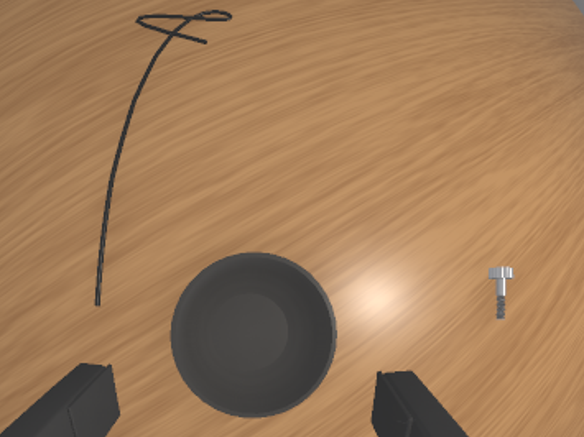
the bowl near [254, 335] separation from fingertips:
109 millimeters
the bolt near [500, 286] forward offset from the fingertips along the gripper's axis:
144 millimeters
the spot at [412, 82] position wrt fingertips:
143 millimeters to the right, 192 millimeters up, 191 millimeters forward
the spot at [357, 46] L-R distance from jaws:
90 millimeters to the right
